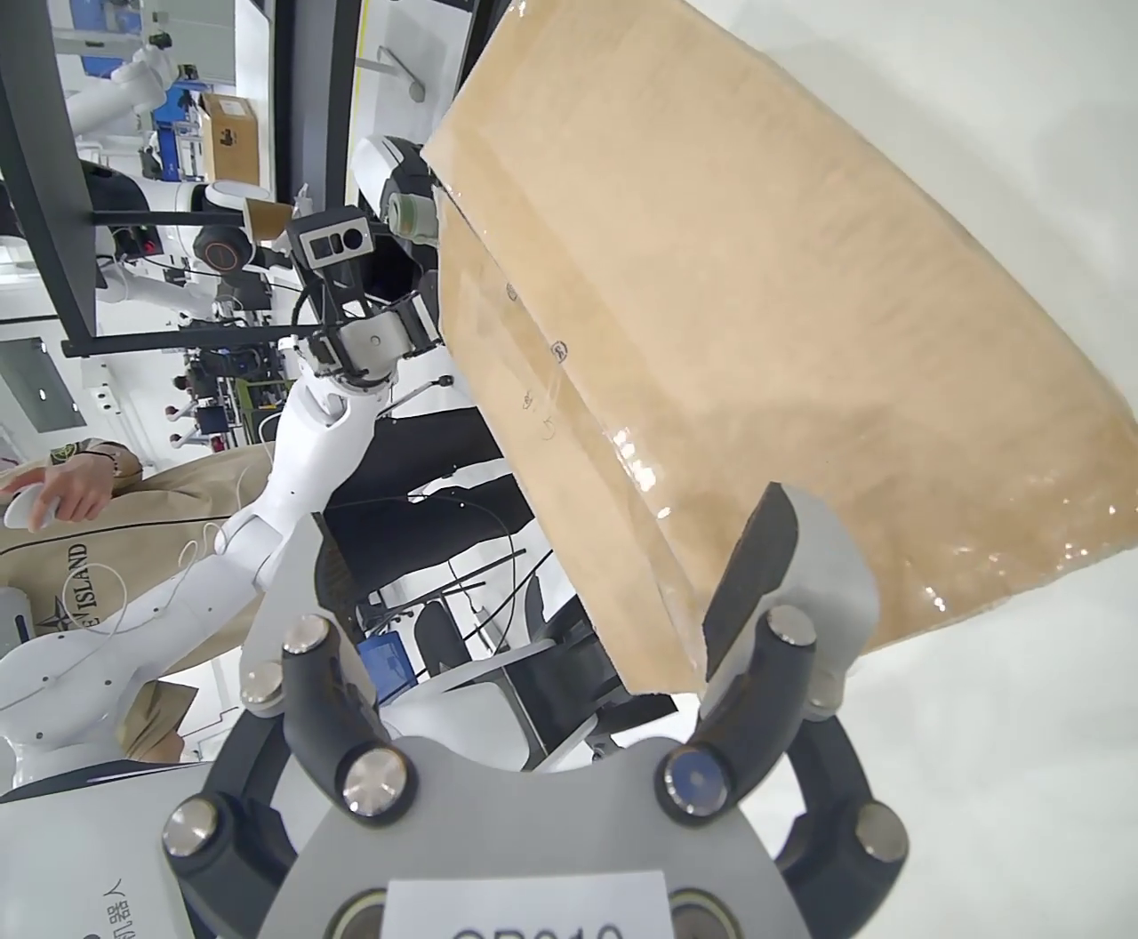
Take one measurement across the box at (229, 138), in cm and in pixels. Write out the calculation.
Actual size ≈ 16.4 cm
Opposite edges: (202, 140), (257, 137)
Size in pixels = sqrt((257 - 202)^2 + (140 - 137)^2) = 55 px
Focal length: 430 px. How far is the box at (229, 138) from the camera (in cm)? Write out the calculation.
Distance from the camera = focal length * actual size / size in pixels = 430 * 16.4 / 55 = 128.2 cm
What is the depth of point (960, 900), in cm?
26.2
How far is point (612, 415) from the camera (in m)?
0.18
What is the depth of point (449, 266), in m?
0.28
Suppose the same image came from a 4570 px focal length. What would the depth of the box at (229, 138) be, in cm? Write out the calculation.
Distance from the camera = focal length * actual size / size in pixels = 4570 * 16.4 / 55 = 1362.7 cm
